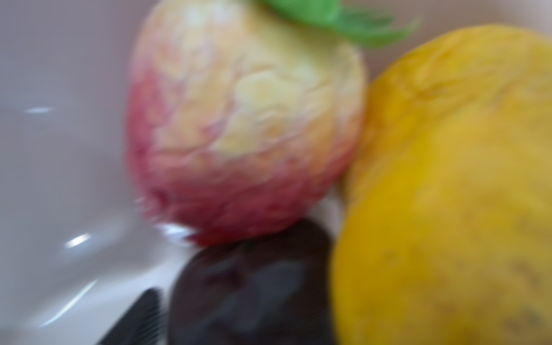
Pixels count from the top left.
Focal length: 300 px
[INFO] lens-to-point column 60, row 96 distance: 7.1cm
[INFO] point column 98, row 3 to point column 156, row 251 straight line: 7.7cm
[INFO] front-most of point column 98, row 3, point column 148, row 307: point column 98, row 3
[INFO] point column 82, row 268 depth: 9.8cm
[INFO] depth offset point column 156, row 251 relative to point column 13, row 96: 4.2cm
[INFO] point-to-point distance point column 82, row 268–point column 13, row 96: 5.5cm
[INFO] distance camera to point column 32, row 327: 9.4cm
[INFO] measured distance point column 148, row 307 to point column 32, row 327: 4.0cm
